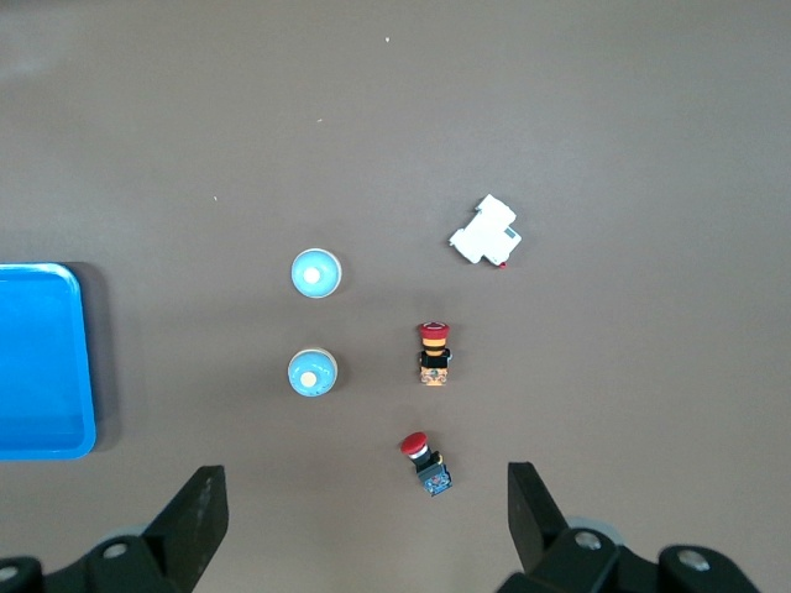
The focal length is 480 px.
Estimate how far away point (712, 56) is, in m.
0.575
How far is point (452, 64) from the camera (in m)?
0.586
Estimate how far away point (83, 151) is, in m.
0.612
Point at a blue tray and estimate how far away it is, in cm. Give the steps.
Position in the image: (47, 423)
Endpoints: (48, 263), (48, 458)
Size in pixels = 458 - 263 = 195 px
Actual size ~ 26.3 cm
Distance = focal length * actual size / size in pixels = 480 * 26.3 / 195 = 64.7 cm
